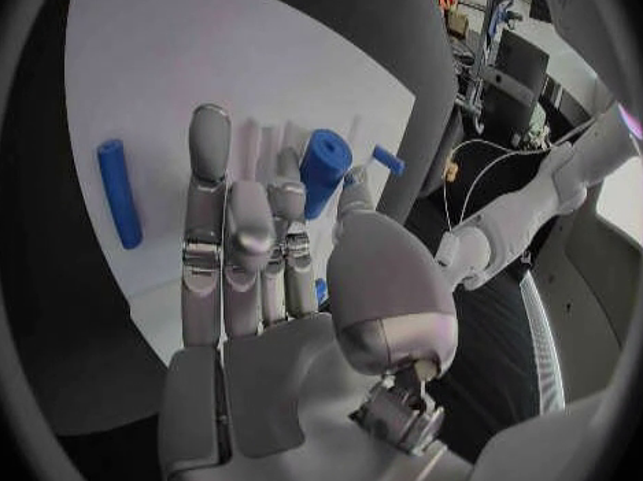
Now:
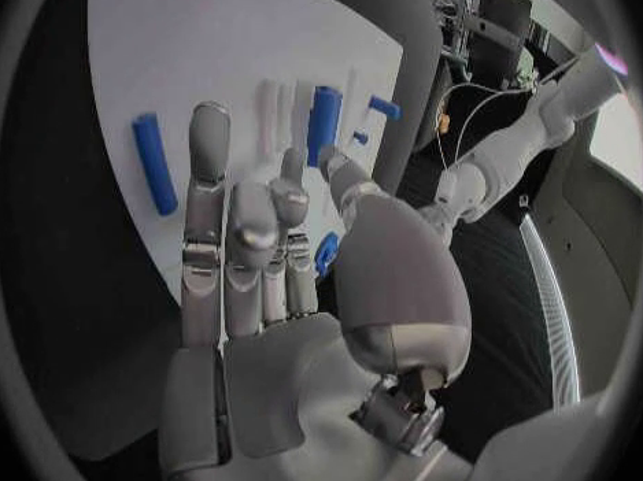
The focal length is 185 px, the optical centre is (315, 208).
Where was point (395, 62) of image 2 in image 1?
[405, 112]
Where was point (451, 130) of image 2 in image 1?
[458, 183]
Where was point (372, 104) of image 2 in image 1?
[375, 156]
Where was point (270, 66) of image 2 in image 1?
[258, 103]
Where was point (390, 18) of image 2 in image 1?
[403, 64]
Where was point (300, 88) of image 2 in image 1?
[292, 131]
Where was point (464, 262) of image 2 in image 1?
[461, 319]
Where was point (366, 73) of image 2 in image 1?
[372, 121]
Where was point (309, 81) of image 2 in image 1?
[304, 124]
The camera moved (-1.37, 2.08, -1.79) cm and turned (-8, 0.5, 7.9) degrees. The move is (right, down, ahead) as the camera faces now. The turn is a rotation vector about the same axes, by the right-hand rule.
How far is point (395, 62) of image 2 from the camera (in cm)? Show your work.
Same point in image 1: (405, 112)
Lens distortion: too large to triangulate
Depth by eye: about 26.3 cm
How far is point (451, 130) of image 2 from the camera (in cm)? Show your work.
Same point in image 1: (458, 183)
Lens distortion: too large to triangulate
Depth by eye: about 240.9 cm
